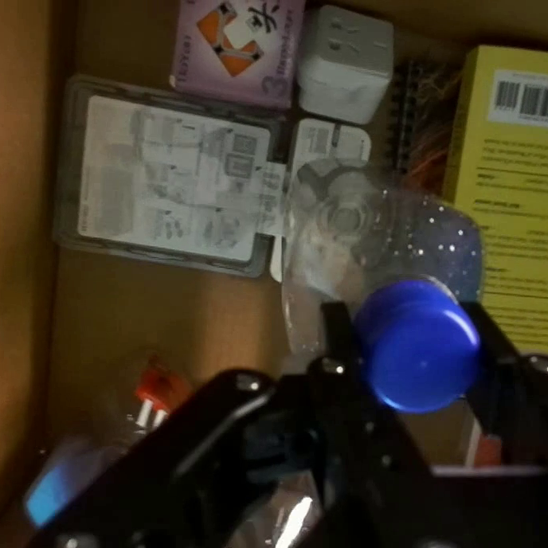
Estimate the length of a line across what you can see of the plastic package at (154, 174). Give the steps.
Actual size ≈ 12.4 cm
Opposite edges: (60, 159), (280, 195)
Apparent size = √((280 - 60)² + (195 - 159)²) = 223 px
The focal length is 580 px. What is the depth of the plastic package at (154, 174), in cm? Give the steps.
Depth = focal length · actual size / apparent size = 580 · 12.4 / 223 = 32.3 cm
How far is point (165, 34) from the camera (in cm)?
33.1
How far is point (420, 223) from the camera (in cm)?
18.4
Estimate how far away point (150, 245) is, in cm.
34.4
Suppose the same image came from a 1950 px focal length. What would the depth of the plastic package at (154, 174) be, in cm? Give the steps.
Depth = focal length · actual size / apparent size = 1950 · 12.4 / 223 = 108.4 cm
